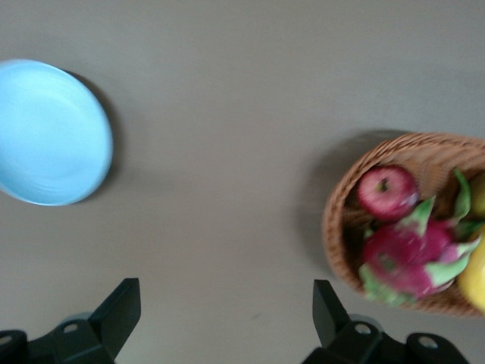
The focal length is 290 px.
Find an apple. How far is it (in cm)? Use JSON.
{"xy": [388, 191], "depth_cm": 35.7}
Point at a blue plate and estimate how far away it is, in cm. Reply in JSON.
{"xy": [49, 133], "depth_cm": 41.7}
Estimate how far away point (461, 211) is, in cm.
40.5
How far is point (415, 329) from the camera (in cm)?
49.5
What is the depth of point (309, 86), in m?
0.404
